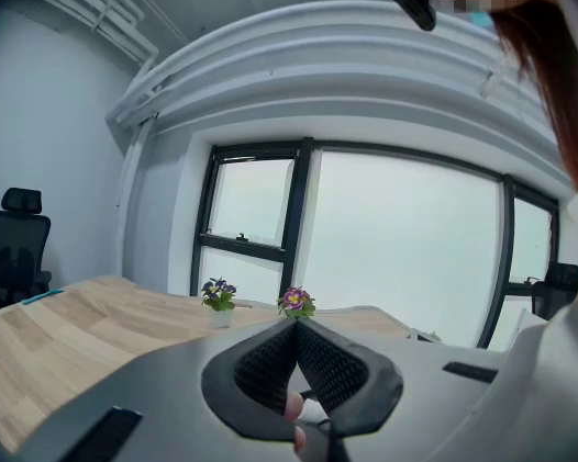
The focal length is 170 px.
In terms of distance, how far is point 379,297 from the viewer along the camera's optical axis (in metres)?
1.025

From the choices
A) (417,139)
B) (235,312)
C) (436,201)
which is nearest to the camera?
(235,312)

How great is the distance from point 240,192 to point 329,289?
1.066 m

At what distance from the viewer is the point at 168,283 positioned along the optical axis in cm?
118.3

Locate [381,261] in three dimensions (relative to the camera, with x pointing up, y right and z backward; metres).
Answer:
(-0.209, 0.641, -1.043)

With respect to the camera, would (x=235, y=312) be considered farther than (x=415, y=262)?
No

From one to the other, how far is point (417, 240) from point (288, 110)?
1.228m

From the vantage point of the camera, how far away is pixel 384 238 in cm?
105.0

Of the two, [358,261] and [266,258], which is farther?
[266,258]

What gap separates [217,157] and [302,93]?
37.04 inches

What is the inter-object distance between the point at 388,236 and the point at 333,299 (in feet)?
1.941

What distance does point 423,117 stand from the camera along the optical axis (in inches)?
27.41

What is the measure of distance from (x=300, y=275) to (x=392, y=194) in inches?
34.94

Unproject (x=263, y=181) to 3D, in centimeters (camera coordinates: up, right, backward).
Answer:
(40.4, -21.0, -131.8)

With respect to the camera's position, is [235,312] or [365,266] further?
[365,266]

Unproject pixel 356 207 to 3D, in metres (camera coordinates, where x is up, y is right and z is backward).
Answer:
(0.166, 0.476, -1.119)

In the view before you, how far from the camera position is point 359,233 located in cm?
110.2

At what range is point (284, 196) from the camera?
1.252m

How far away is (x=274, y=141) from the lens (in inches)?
50.14

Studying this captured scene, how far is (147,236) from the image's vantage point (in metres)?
1.312

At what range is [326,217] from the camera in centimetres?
117.8

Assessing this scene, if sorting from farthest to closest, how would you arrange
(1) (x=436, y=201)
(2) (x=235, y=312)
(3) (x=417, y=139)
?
(1) (x=436, y=201), (3) (x=417, y=139), (2) (x=235, y=312)

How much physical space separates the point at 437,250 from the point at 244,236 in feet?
4.845
